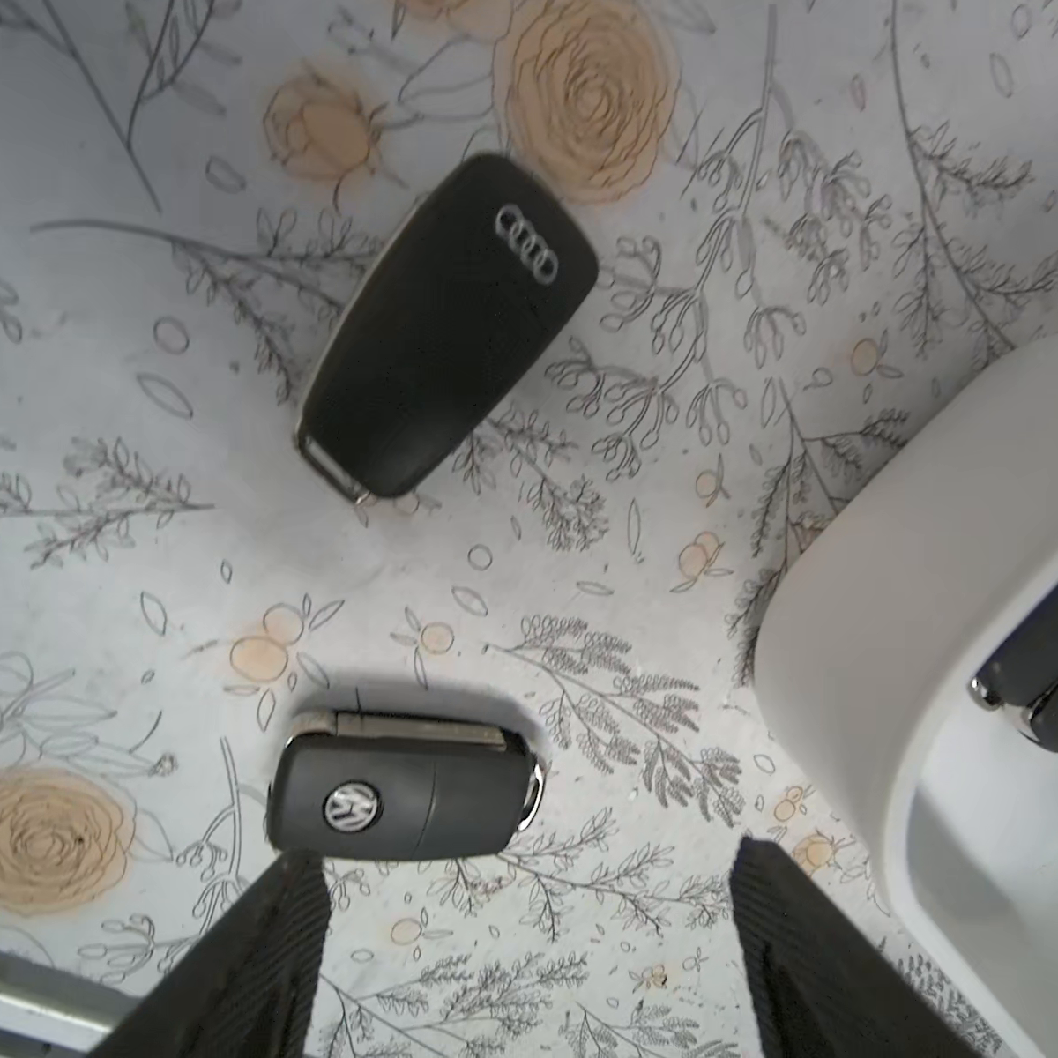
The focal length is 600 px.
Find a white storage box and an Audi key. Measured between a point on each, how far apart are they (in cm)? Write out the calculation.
White storage box: pixel (853, 641), depth ~ 13.5 cm
Audi key: pixel (450, 321), depth ~ 11.4 cm
Difference in the image plane ~ 10.8 cm
Depth difference = 13.5 - 11.4 = 2.1 cm
Total distance = sqrt(difference in the image plane**2 + depth difference**2) = sqrt(10.8**2 + 2.1**2) = 11.0 cm
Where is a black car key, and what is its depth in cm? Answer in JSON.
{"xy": [406, 795], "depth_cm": 14.6}
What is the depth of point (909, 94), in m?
0.147
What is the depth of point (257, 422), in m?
0.128
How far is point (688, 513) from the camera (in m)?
0.163
